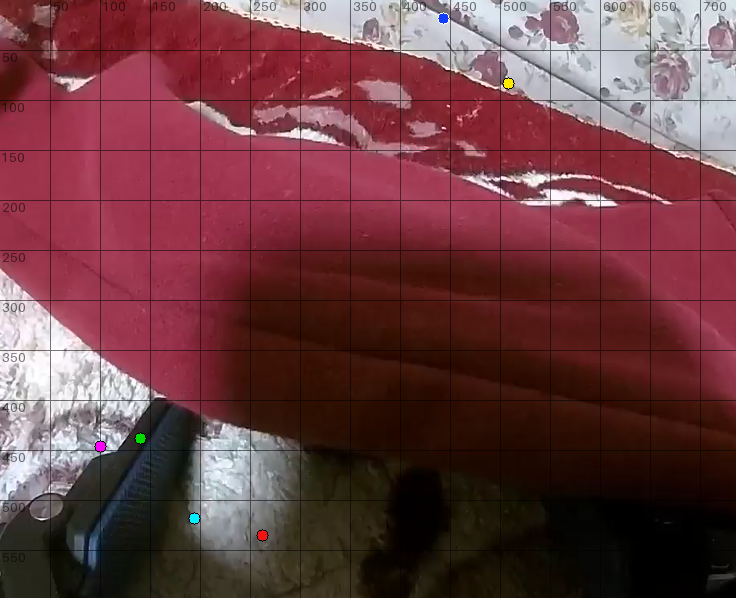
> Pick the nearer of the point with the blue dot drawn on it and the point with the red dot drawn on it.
The point with the red dot drawn on it.
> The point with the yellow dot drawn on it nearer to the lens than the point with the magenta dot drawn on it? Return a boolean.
False
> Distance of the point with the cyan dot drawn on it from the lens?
~9.6 cm.
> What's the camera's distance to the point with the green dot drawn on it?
~9.2 cm.
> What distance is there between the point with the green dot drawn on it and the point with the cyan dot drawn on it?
~2.2 cm.
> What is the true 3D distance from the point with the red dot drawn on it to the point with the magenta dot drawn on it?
~4.2 cm.
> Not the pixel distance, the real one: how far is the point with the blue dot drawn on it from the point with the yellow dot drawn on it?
~5.6 cm.
